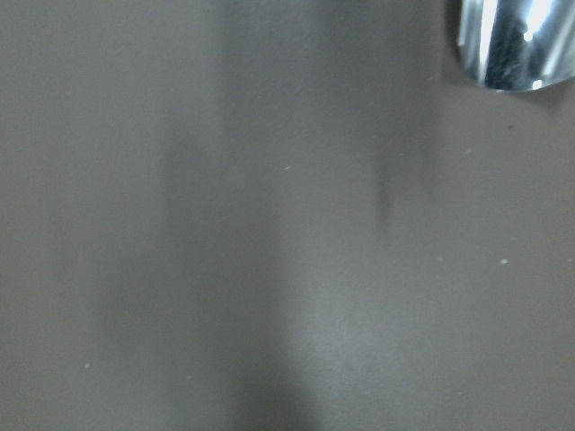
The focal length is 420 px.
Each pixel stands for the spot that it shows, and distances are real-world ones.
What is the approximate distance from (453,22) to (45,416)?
35.2 centimetres

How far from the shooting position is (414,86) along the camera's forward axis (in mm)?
240

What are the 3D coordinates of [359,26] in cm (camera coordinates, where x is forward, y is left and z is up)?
(23.6, -4.0, 10.7)

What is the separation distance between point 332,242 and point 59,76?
0.623 feet

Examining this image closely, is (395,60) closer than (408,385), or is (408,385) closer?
(395,60)

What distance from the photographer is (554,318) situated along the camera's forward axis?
0.255 m

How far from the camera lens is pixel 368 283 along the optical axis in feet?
0.838

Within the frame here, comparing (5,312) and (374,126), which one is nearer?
(374,126)

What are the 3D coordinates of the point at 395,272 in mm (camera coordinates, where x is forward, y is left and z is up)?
(254, -66, -36)

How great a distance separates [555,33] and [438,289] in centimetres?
15.4

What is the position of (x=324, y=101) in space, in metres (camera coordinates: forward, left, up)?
(0.242, -0.021, 0.066)

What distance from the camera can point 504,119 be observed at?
0.241 meters

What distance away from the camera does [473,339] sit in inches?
10.17

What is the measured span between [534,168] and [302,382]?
19.2 cm

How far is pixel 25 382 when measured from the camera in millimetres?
270

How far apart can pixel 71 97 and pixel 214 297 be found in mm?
147

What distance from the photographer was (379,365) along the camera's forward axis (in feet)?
0.859

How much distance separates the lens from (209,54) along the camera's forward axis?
240 mm

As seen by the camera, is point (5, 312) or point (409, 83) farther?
point (5, 312)

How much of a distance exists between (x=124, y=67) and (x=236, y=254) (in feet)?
0.421

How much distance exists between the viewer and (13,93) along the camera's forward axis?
0.247 metres
